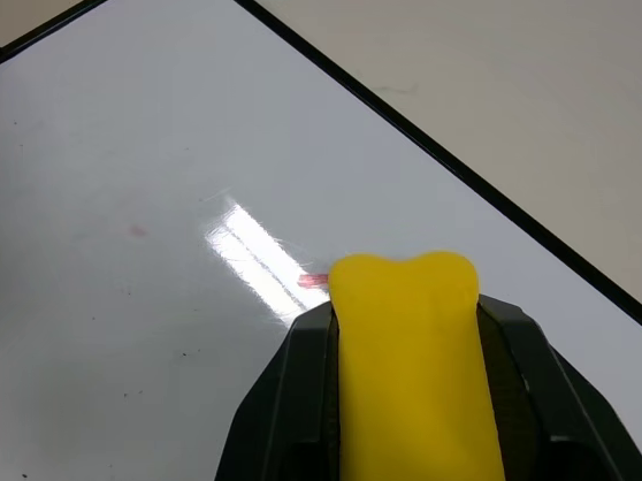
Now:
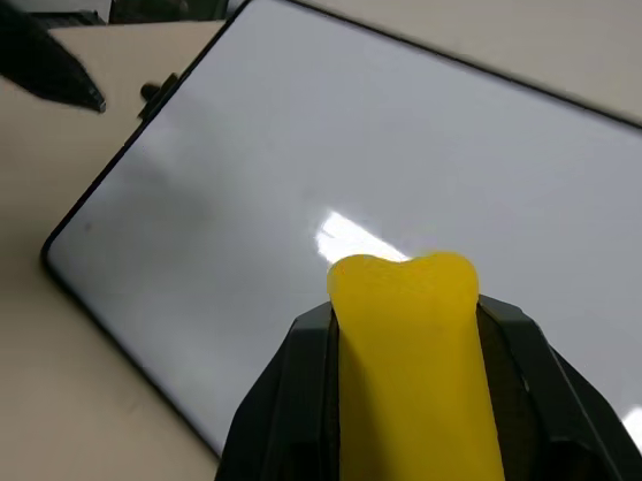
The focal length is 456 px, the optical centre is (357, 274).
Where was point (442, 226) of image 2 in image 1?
out of view
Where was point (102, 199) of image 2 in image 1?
out of view
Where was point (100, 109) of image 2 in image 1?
out of view
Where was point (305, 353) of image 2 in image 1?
on the gripper
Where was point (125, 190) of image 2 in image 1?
out of view
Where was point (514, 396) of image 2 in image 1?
on the gripper
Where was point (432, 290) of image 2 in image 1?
moved
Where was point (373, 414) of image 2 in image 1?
moved
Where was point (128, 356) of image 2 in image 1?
out of view
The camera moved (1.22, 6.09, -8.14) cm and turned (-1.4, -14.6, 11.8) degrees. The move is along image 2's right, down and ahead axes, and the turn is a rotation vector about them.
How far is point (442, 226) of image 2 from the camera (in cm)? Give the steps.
Same point in image 1: out of view, so can't triangulate
Depth by eye ~ 17.8 cm
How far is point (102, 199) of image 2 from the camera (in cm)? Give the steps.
Same point in image 1: out of view, so can't triangulate
Depth by eye ~ 23.6 cm
